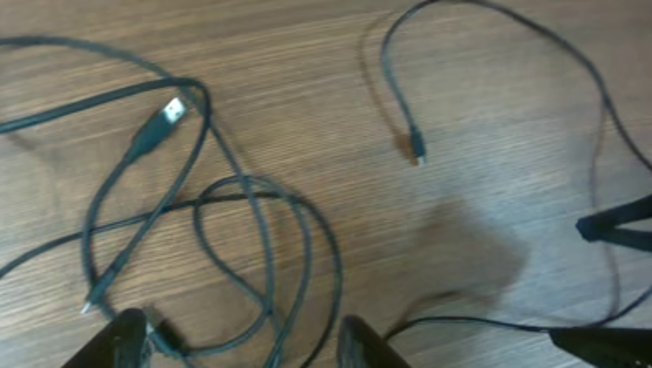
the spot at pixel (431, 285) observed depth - 37.9 cm
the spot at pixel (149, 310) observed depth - 31.6 cm
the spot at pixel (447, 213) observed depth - 38.9 cm
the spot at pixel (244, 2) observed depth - 35.7 cm
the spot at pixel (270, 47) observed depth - 36.0 cm
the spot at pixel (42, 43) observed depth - 31.0 cm
